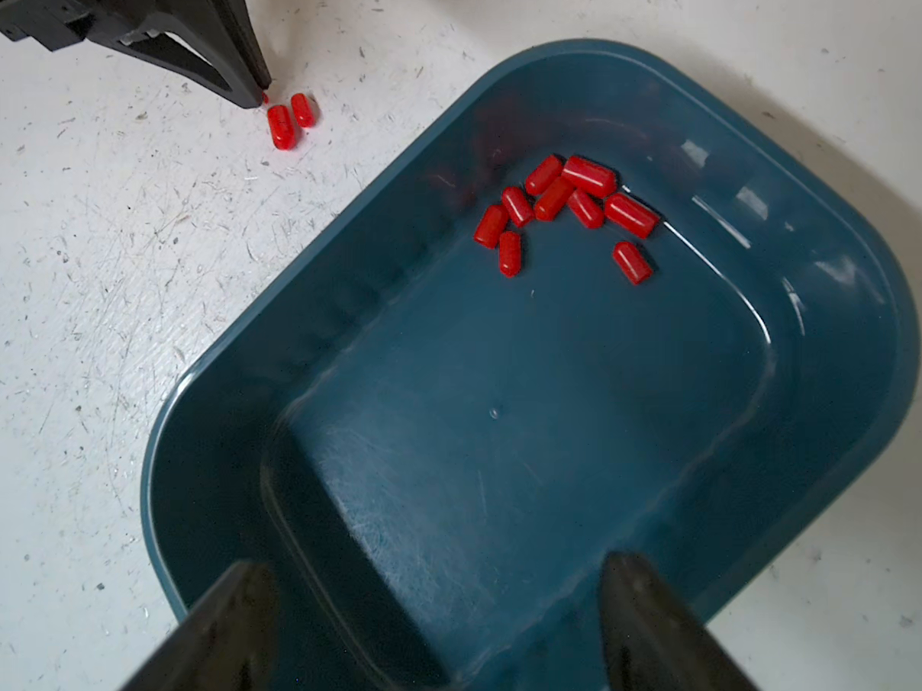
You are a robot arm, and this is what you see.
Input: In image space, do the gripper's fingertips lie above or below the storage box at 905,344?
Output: Below.
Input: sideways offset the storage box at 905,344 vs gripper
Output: 13.9 centimetres to the right.
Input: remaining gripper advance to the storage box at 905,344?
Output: 6.6 centimetres.
